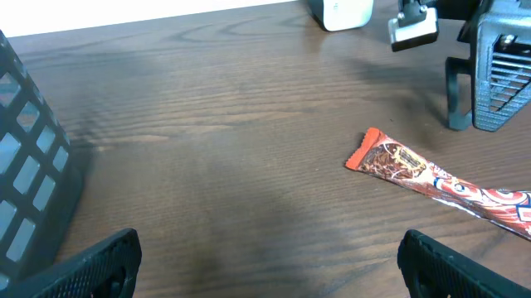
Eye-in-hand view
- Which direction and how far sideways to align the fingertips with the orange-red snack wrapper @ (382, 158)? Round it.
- 11 cm right
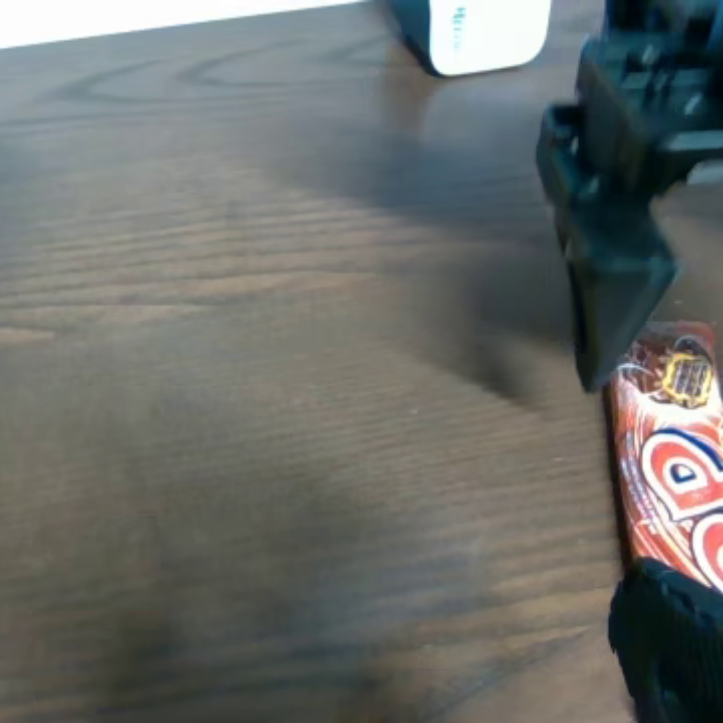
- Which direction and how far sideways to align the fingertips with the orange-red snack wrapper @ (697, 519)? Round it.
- 13 cm right
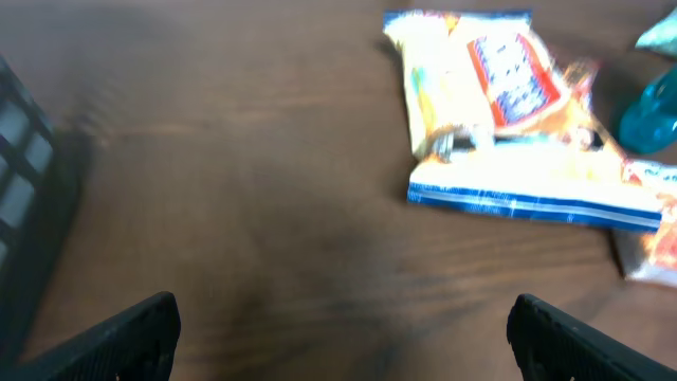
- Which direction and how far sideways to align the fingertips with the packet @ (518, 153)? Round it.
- 10 cm right
